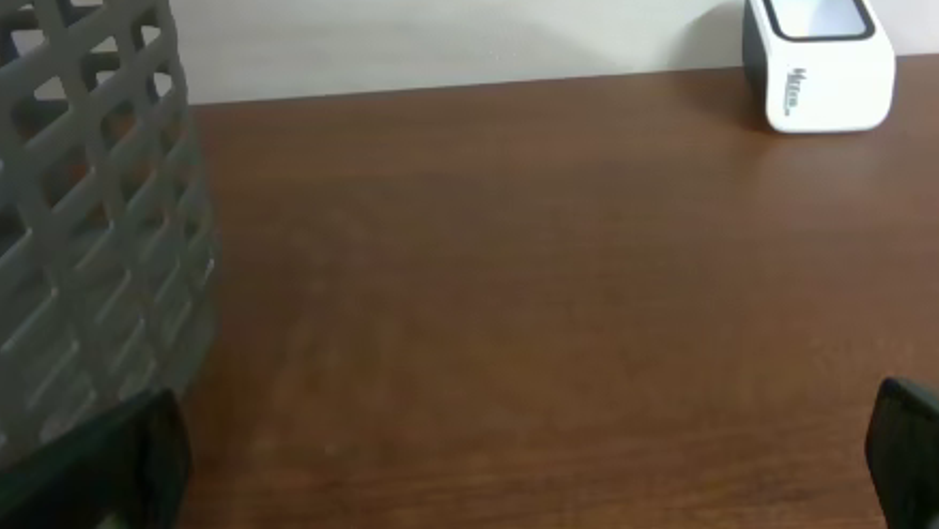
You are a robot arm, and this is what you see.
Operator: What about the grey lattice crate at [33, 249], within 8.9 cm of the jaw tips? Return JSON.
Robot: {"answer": false}
